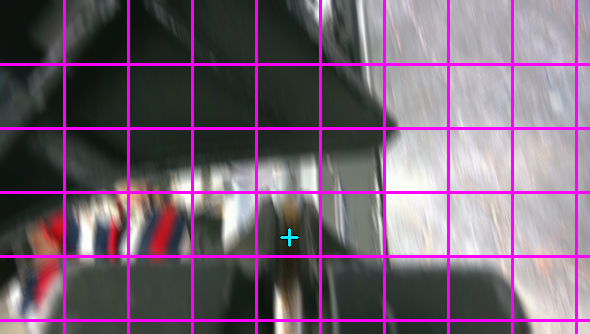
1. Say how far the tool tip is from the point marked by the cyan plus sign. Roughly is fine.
About 6 cm.
